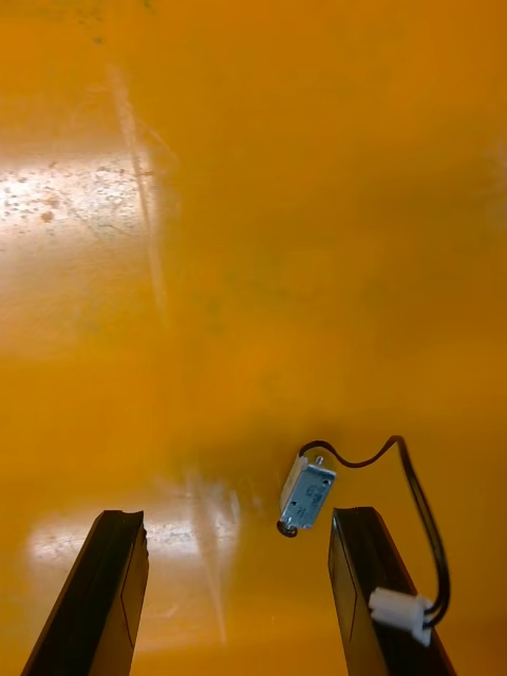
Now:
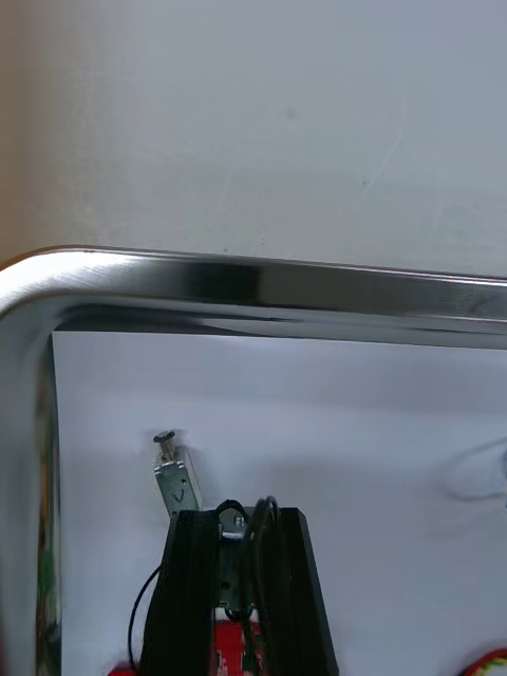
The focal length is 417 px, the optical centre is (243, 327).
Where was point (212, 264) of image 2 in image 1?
out of view
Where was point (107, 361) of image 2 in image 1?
out of view
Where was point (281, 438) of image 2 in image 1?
out of view
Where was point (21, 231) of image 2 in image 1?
out of view
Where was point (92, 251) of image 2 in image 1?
out of view
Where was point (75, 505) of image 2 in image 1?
out of view
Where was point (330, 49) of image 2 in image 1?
out of view
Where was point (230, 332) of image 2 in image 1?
out of view
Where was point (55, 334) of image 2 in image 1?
out of view
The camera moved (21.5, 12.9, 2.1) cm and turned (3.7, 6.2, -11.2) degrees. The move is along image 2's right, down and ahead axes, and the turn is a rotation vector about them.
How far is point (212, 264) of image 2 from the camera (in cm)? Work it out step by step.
Match in image 1: out of view, so can't triangulate
Estimated depth ≈ 10.3 cm
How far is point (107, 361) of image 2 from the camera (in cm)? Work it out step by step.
Match in image 1: out of view, so can't triangulate
Estimated depth ≈ 13.2 cm
